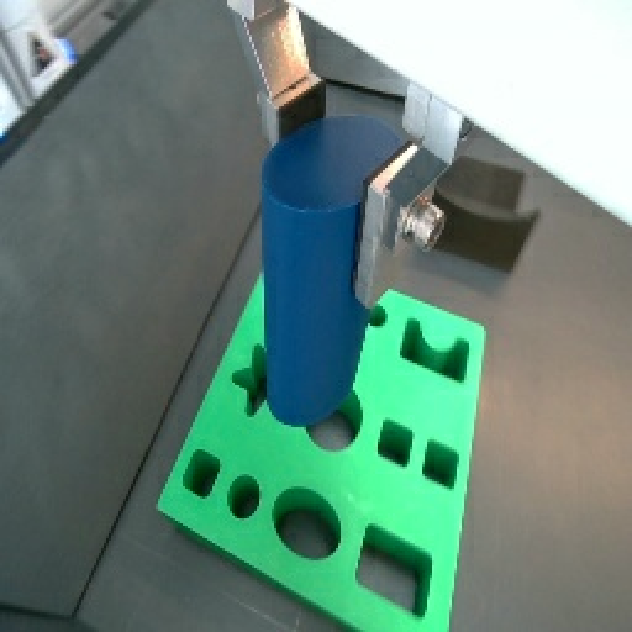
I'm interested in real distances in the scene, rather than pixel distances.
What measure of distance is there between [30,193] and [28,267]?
0.049 m

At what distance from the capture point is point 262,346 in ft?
1.235

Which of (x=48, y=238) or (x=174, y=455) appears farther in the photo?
(x=174, y=455)

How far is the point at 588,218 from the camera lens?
1.684 feet

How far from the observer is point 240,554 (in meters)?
0.294

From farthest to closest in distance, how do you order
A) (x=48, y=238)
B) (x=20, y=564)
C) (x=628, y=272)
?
(x=628, y=272)
(x=48, y=238)
(x=20, y=564)

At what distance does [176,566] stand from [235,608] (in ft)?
0.195

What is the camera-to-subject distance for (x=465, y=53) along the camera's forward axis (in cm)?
6.9

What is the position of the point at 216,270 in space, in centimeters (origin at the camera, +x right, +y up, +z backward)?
(-11.0, 4.3, -46.0)

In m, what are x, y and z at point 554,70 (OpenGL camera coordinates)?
(0.039, 0.029, -0.060)

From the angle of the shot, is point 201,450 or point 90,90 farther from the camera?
point 90,90

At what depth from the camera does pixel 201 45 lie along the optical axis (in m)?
0.480

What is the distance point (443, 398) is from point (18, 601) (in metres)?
0.363

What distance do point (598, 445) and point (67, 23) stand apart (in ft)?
3.455

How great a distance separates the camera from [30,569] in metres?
0.299

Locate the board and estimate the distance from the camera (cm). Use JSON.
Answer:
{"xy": [248, 440], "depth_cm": 33.3}

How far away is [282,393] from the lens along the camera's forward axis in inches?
7.11

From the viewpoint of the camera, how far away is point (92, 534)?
333 mm
